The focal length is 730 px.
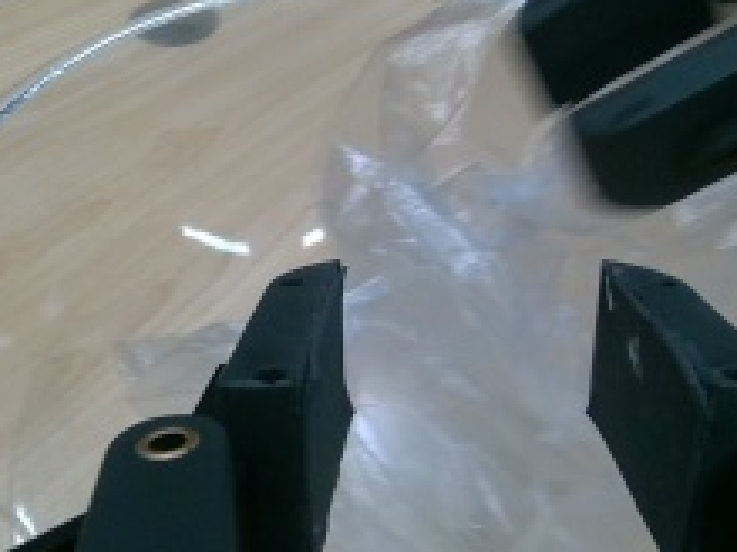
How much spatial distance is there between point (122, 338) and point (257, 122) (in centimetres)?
13.9

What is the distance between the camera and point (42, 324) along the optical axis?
293 mm

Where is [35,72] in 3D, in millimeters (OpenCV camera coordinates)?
(-174, -107, 391)

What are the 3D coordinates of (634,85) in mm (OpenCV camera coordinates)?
(43, -31, 117)

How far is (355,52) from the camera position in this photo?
41.6 cm

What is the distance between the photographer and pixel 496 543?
243mm

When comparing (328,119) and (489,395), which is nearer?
(489,395)

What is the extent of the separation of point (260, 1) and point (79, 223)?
0.20 metres

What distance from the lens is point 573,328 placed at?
0.960ft

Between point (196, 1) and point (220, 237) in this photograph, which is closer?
point (220, 237)

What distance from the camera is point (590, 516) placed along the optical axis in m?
0.25

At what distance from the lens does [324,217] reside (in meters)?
0.33

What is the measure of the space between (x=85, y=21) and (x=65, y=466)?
0.892ft

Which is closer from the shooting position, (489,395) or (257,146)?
(489,395)

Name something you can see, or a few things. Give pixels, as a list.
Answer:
- bag [479,321]

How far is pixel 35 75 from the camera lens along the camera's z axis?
0.39m

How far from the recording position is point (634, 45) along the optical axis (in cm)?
14.4

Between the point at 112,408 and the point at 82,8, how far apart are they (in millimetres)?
268
